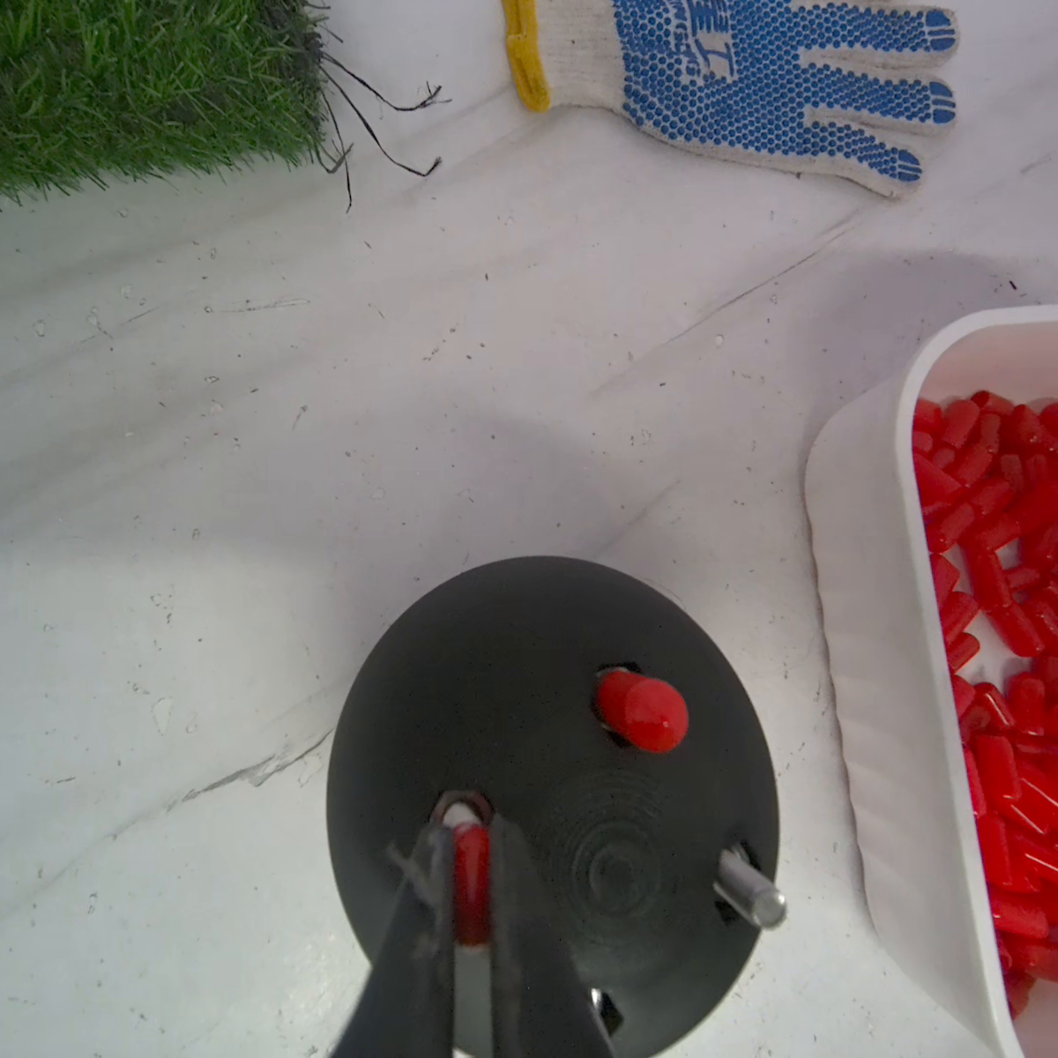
What would the red cap seen at (644, 711) measure tip to tip in cm?
roughly 1.7 cm
I need to know which is nearer the camera, the blue-dotted glove or the red cap seen at (644, 711).
the red cap
